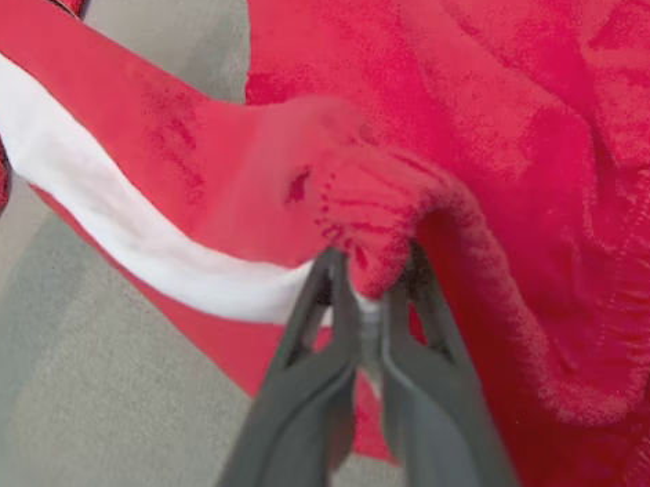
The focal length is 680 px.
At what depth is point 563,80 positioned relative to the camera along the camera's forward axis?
17.7 centimetres

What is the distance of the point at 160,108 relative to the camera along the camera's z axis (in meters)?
0.198

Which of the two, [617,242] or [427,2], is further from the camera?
[427,2]

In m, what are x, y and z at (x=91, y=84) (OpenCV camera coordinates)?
(-0.072, -0.049, 0.209)

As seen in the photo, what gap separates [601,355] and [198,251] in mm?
96

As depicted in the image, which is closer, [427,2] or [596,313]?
[596,313]

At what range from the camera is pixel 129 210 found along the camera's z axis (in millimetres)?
182

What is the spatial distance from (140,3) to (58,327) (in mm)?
212

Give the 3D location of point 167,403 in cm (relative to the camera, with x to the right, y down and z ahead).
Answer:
(-6.3, 6.4, 28.1)

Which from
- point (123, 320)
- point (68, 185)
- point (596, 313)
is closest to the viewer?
point (596, 313)

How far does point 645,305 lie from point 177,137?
0.417 feet

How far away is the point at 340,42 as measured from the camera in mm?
249

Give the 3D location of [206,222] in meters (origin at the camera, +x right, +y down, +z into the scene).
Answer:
(-0.029, -0.005, 0.169)

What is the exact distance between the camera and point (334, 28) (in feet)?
0.827

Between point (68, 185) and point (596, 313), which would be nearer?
point (596, 313)

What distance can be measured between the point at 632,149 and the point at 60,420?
0.301m

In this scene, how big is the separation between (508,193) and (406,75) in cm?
6.7

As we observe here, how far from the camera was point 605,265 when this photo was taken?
15.4 centimetres

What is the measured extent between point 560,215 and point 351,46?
115 mm

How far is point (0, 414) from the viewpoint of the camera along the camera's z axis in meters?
0.405

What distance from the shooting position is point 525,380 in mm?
141

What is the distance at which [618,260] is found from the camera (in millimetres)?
150

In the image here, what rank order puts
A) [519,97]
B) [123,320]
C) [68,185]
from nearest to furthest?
[519,97] < [68,185] < [123,320]
